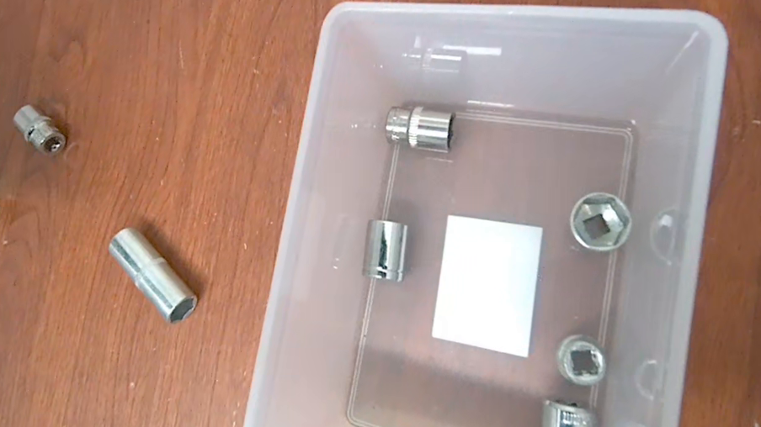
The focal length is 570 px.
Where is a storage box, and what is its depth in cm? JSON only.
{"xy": [582, 92], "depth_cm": 19.3}
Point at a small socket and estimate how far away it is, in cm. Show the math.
Position in the image: (418, 128)
Opposite edges: (384, 123), (452, 131)
Span in the image = √((452 − 384)² + (131 − 123)²) = 68 px
Physical span ≈ 2.7 cm
Depth = focal length × physical span / span in the image = 570 × 2.7 / 68 = 22.6 cm
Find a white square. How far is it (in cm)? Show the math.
Position in the image: (492, 250)
Opposite edges: (439, 279), (534, 292)
Span in the image = √((534 − 439)² + (292 − 279)²) = 96 px
Physical span ≈ 3.5 cm
Depth = focal length × physical span / span in the image = 570 × 3.5 / 96 = 20.8 cm
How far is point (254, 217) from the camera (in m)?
0.260
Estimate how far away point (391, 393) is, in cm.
22.3
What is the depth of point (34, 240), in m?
0.312
